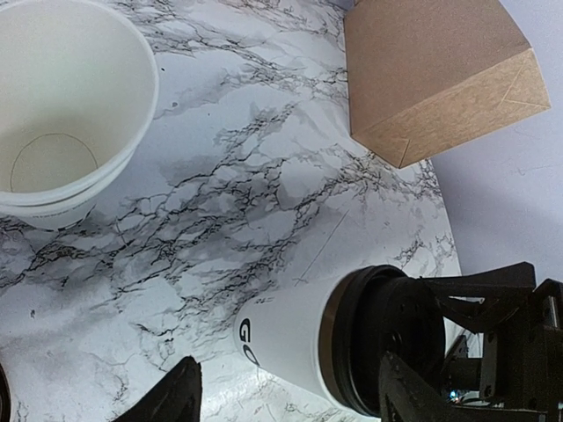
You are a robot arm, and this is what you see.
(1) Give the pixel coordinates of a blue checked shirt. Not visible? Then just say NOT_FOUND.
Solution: NOT_FOUND
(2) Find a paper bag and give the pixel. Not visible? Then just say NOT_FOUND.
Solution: x=435, y=75
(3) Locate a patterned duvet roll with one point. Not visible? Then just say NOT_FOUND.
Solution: NOT_FOUND
